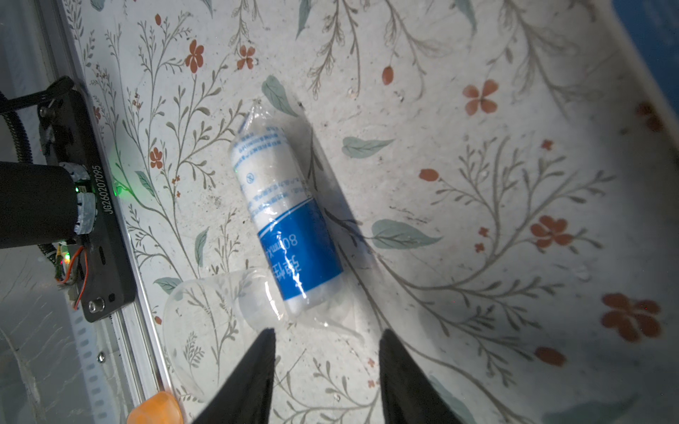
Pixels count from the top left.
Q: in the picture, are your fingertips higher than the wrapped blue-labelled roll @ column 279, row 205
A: no
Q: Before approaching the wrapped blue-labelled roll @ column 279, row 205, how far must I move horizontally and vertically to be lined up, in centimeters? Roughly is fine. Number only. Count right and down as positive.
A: (-2, -4)
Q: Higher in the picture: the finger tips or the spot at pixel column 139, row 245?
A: the spot at pixel column 139, row 245
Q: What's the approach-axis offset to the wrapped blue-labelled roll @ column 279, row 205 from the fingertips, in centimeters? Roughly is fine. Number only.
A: 4
